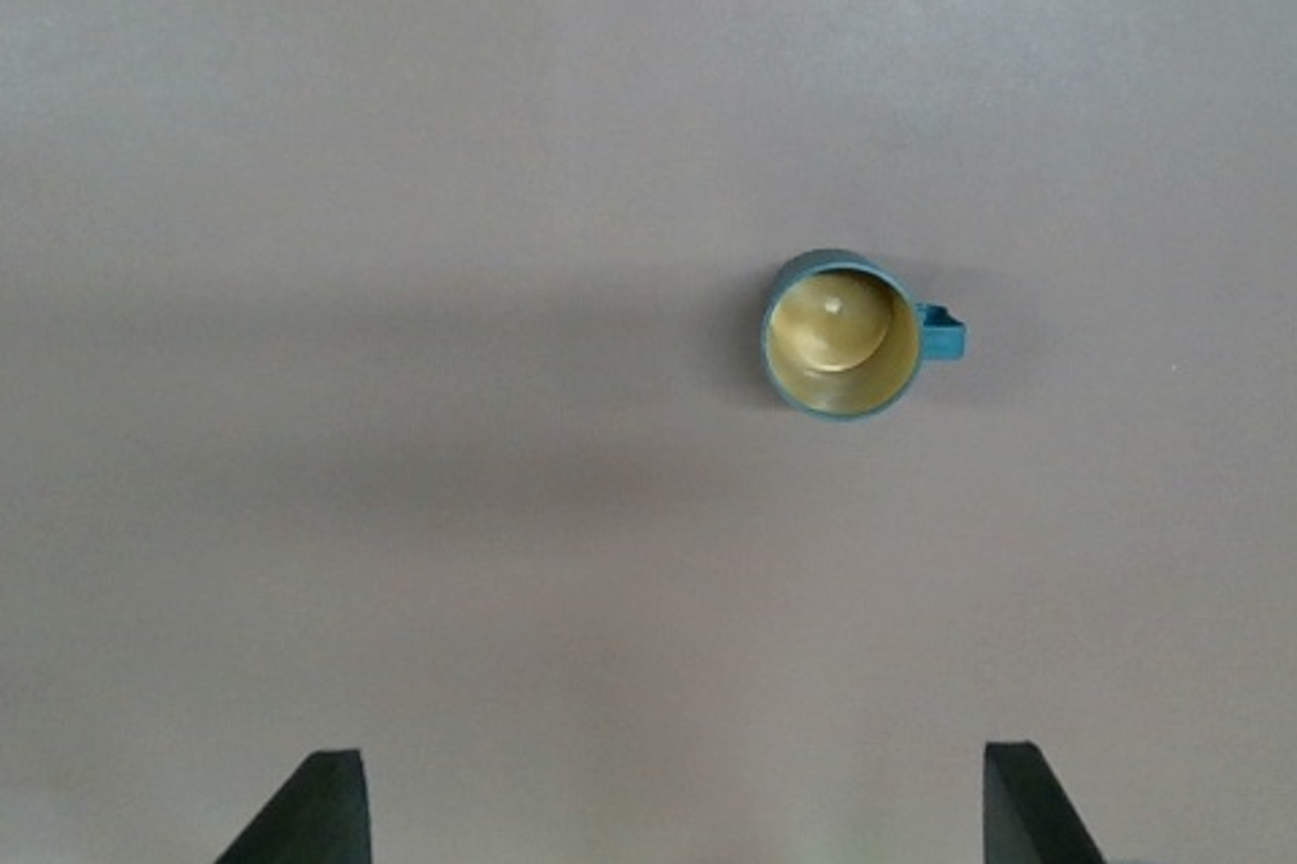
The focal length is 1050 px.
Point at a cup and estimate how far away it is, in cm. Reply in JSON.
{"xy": [851, 339], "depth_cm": 61.7}
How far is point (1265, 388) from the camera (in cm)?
62.2
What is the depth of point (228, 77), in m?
0.60
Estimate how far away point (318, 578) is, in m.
0.67
